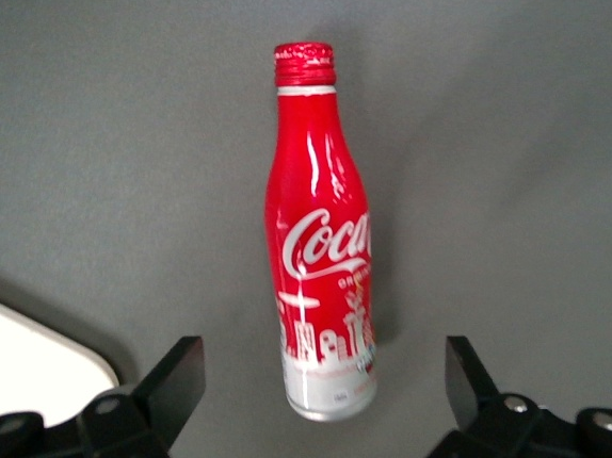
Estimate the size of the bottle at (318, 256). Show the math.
Actual size ≈ 16.8 cm
Edge pixels: (308, 43), (326, 420)
Apparent size = √((326 − 308)² + (420 − 43)²) = 377 px
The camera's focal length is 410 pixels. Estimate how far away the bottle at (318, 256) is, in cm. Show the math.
Distance = focal length × actual size / apparent size = 410 × 16.8 / 377 = 18.3 cm
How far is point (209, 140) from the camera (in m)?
0.207
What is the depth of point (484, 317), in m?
0.248
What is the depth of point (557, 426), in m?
0.095
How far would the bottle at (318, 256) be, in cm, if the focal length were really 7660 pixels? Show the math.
Distance = focal length × actual size / apparent size = 7660 × 16.8 / 377 = 341.3 cm
